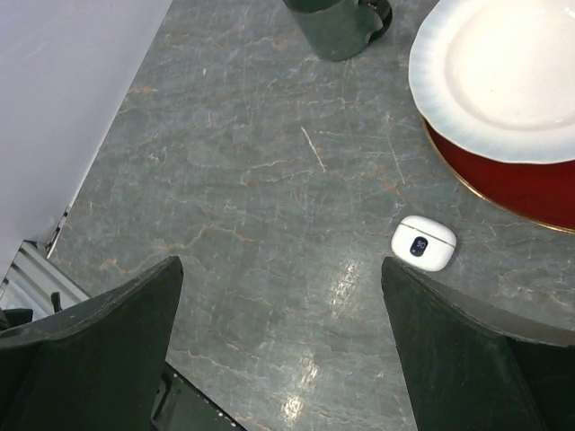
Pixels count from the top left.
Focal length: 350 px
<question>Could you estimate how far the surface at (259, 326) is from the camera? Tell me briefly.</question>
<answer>Around 39.2 cm.</answer>
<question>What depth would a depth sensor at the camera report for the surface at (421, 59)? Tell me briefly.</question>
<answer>About 33.9 cm from the camera.</answer>
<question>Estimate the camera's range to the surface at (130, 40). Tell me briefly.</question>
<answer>About 64.0 cm from the camera.</answer>
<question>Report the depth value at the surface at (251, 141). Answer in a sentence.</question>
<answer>I'd say 45.6 cm.</answer>
